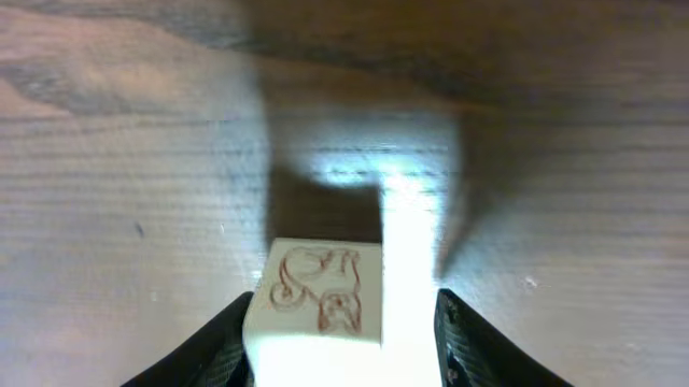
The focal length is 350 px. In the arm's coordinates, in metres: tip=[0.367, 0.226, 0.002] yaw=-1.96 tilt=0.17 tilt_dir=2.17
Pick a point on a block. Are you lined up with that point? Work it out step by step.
Block: at (312, 333)
Going straight down, the gripper lands at: (340, 319)
Error right in the image: about -0.004 m
Error up in the image: about 0.016 m, ignoring height (the point only appears below the landing spot because of the viewpoint)
Image right, in the arm's axes = (cos(yaw), sin(yaw)) = (cos(-1.96), sin(-1.96)) = (-0.379, -0.925)
Image up, in the arm's axes = (-sin(yaw), cos(yaw)) = (0.925, -0.379)
Move = error right * image right + error up * image up = -0.004 * (-0.379, -0.925) + 0.016 * (0.925, -0.379) = (0.016, -0.002) m
New position = tip + move = (0.367, 0.226) + (0.016, -0.002) = (0.383, 0.224) m
Length of the move = sqrt(0.016^2 + (-0.002)^2) = 0.016 m
Lined up (within 0.02 m)? 0.016 < 0.02, so yes
